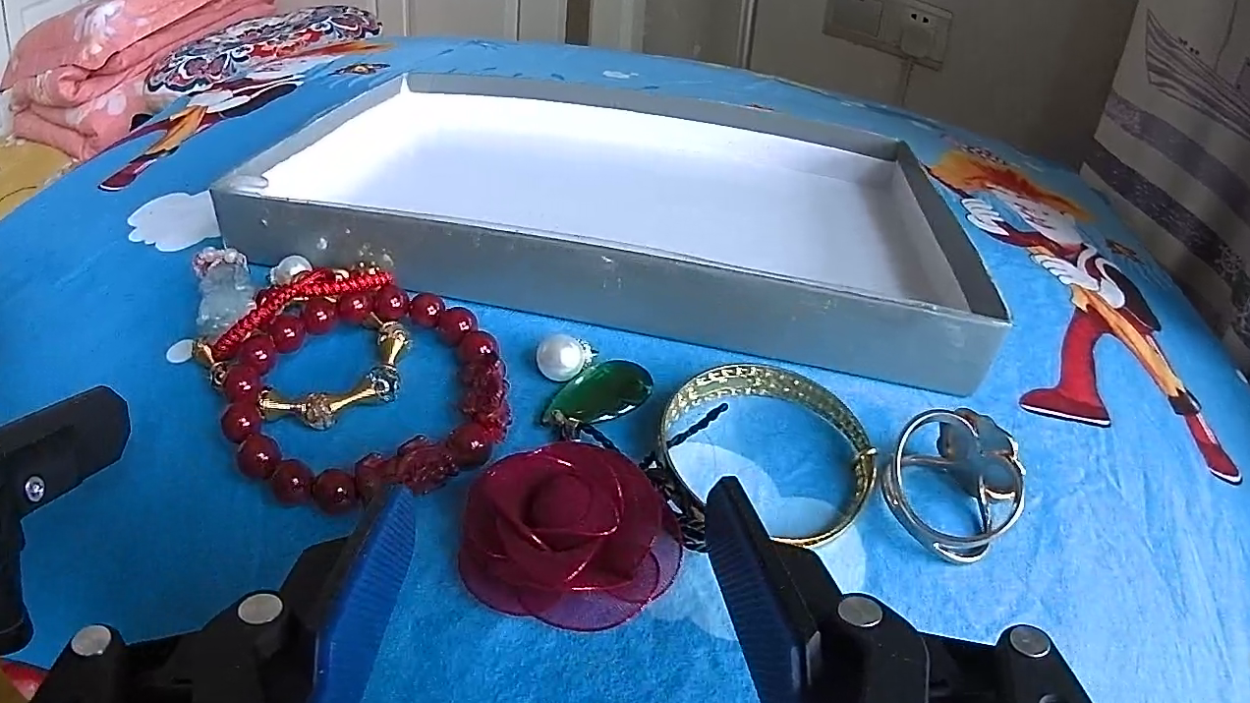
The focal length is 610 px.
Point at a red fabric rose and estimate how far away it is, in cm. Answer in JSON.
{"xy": [567, 534], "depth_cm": 11.4}
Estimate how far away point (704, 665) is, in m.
0.113
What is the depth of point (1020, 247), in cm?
27.3
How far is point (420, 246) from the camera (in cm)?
19.7
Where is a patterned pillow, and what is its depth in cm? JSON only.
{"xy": [256, 41], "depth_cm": 68.7}
